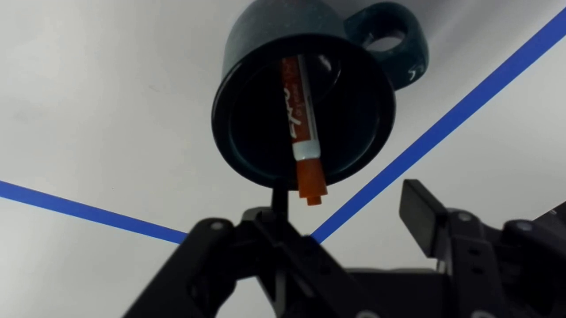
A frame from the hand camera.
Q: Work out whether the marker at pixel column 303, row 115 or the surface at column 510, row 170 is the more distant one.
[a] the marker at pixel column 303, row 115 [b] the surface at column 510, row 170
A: b
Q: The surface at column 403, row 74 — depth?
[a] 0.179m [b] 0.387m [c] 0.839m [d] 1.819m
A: a
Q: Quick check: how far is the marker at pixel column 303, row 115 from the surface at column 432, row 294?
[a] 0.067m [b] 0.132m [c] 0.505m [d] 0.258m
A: b
